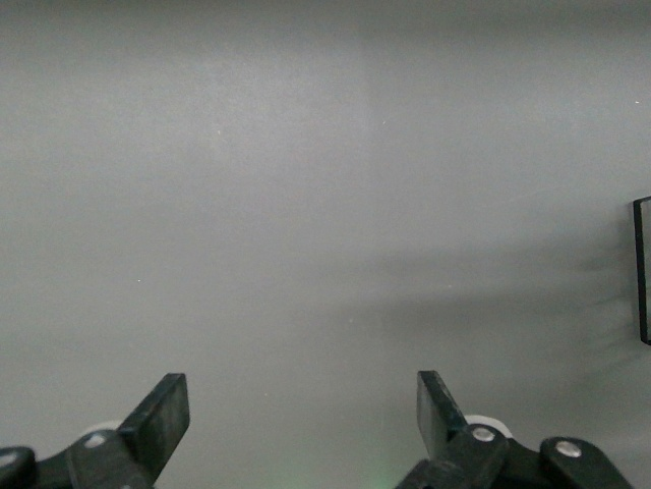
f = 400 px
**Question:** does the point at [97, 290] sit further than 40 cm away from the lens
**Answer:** Yes

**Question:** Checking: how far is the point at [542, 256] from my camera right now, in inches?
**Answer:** Estimated at 22.7 in.

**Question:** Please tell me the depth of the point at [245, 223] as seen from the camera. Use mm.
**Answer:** Looks like 570 mm.

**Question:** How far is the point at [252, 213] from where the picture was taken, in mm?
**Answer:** Estimated at 567 mm.

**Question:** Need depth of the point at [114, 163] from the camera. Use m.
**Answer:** I'd estimate 0.555 m.

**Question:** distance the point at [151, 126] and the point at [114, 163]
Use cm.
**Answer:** I get 7.5 cm.

